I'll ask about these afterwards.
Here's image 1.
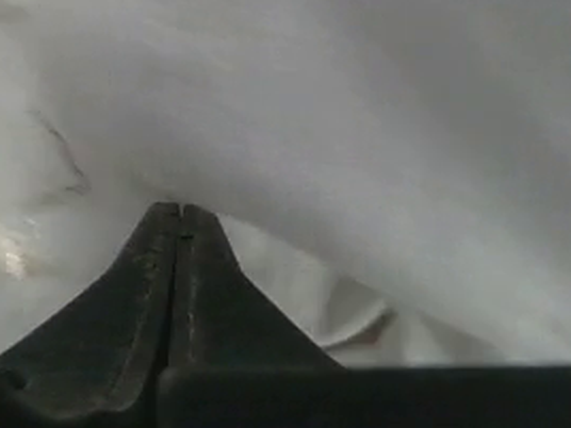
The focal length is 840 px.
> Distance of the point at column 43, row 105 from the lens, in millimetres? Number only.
146
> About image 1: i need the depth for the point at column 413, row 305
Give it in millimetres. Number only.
165
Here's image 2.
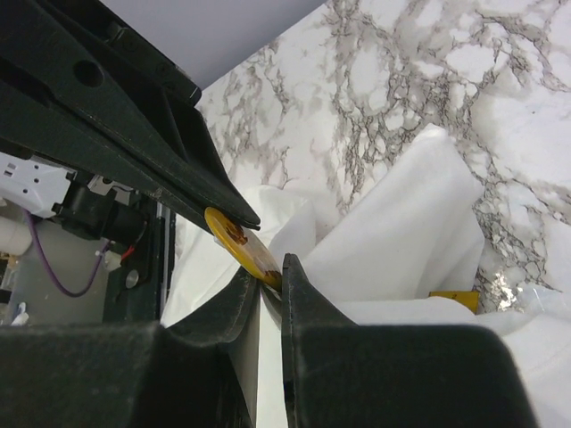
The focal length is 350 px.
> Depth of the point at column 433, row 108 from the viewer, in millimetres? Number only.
376
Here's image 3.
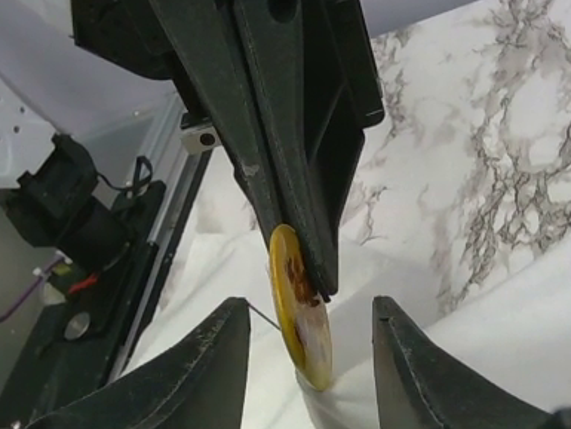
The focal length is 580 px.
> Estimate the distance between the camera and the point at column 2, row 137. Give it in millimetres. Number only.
487
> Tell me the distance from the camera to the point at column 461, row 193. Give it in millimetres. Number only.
441
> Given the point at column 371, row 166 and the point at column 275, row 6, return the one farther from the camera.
point at column 371, row 166
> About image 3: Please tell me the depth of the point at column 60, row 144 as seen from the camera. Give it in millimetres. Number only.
541
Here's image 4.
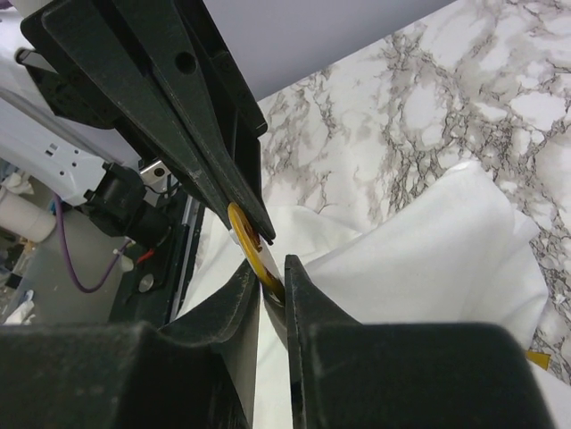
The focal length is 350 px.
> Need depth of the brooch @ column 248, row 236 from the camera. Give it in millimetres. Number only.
136
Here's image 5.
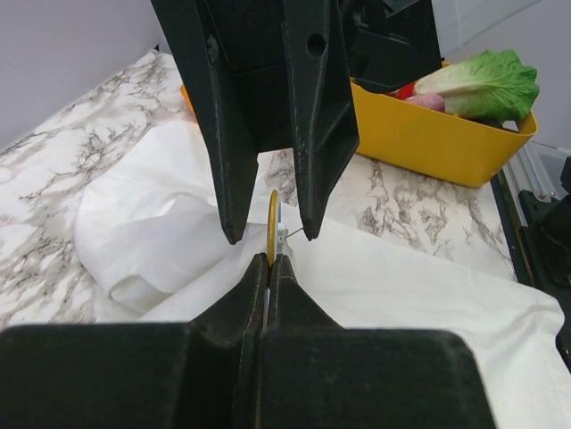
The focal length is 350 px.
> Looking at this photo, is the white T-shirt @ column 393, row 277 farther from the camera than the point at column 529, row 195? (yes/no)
no
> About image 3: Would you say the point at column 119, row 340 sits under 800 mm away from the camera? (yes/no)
yes
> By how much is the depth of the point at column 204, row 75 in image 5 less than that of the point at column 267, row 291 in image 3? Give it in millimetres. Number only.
319
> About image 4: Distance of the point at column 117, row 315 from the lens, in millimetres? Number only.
533
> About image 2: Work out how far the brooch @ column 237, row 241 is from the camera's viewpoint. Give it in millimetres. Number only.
131
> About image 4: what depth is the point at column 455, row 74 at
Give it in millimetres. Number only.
440
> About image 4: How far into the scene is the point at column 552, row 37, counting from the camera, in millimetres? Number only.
393
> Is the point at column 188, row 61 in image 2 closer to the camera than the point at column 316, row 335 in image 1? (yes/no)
no
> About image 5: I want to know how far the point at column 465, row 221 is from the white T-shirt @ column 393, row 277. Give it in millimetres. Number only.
184
